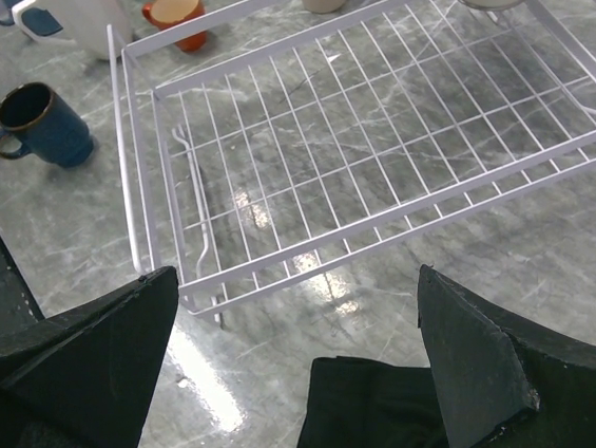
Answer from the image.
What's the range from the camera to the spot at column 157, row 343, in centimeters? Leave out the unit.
13.1
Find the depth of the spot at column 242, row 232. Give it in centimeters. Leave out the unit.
40.8
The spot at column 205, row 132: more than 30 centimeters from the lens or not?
yes
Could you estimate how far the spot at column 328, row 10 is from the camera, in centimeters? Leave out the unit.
52.5
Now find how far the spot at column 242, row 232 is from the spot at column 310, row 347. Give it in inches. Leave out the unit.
5.1
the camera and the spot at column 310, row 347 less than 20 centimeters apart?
no
